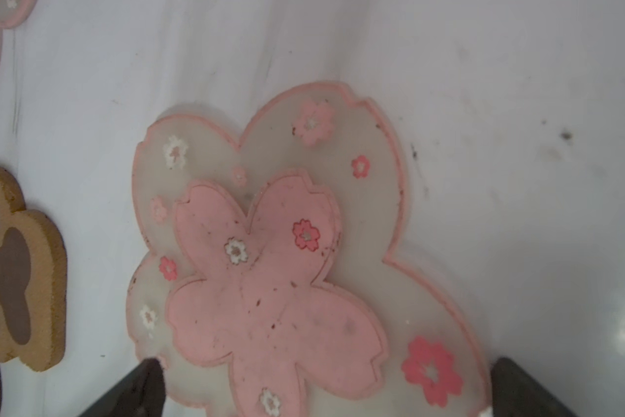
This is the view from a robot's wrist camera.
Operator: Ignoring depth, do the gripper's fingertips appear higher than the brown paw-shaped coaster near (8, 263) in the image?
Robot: No
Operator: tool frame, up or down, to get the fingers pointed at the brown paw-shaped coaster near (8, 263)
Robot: Down
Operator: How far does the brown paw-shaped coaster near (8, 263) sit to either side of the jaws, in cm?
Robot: Left by 18.2 cm
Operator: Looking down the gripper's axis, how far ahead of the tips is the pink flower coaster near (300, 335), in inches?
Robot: Approx. 0.9 in
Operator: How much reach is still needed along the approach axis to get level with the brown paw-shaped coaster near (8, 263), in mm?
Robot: Approx. 95 mm
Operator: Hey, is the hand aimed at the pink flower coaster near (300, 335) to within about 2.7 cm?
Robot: Yes
